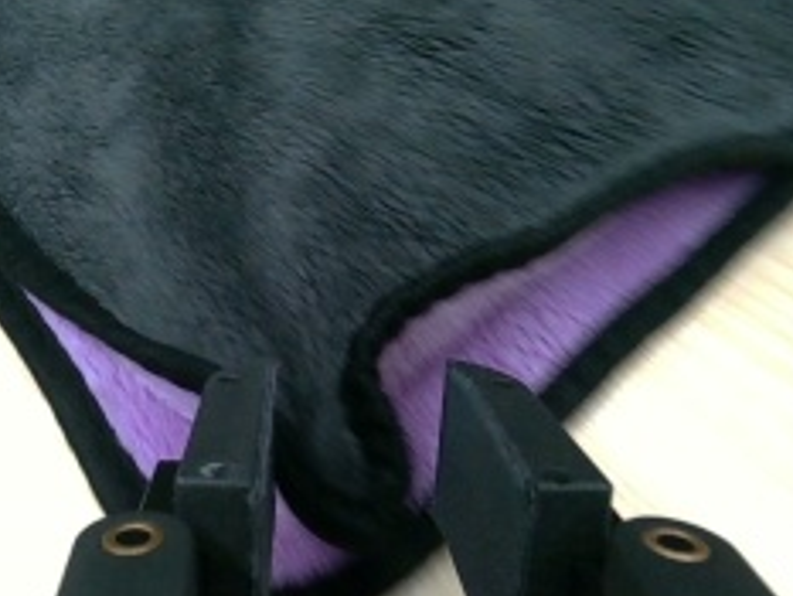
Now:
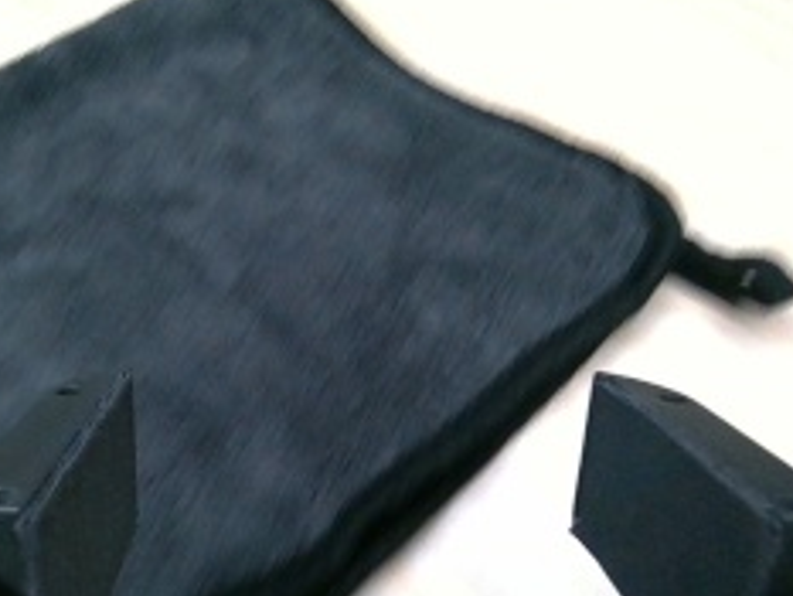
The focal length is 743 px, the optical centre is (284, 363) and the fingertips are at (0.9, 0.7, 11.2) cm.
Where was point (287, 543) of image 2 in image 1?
[770, 120]
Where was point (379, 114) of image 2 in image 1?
out of view
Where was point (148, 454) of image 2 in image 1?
[605, 56]
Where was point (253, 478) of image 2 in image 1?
[728, 70]
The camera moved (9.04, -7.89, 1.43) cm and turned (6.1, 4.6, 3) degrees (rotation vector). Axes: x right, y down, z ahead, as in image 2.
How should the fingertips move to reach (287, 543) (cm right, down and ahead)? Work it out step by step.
In image 1: (770, 120)
Lens distortion: small
Without the rotation = (770, 120) rotated by (-6.1, -4.6, -3) degrees = (666, 192)
Disparity in x = 666 - 287 = 379 px
Pixels from centre = 666 - 284 = 382 px
Depth = (focal length * move right - pixels from centre * move ahead) / disparity = (743 * 9.04 - 382 * 1.43) / 379 = (6716.72 - 546.26) / 379 = 6170.46 / 379 = 16.3 cm
Right of the camera = (x - centre x) * depth / focal length = (287 - 284) * 16.3 / 743 = 0.1 cm
Down from the camera = (y - centre y) * depth / focal length = (543 - 363) * 16.3 / 743 = 3.9 cm
From the fingertips = (right, down, depth) - fingertips = (0.1, 3.9, 16.3) - (0.9, 0.7, 11.2) = (-0.8, 3.2, 5.1) cm
If I closed now, would that point be between the fingertips? no
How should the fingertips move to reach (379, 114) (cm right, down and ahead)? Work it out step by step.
In image 1: out of view, so can't triangulate
Depth: about 23.7 cm
Right of the camera = (x - centre x) * depth / focal length = (379 - 284) * 23.7 / 743 = 3.0 cm
Down from the camera = (y - centre y) * depth / focal length = (114 - 363) * 23.7 / 743 = -7.9 cm
From the fingertips = (right, down, depth) - fingertips = (3.0, -7.9, 23.7) - (0.9, 0.7, 11.2) = (2.1, -8.6, 12.5) cm
If I closed now, would that point be between the fingertips? no
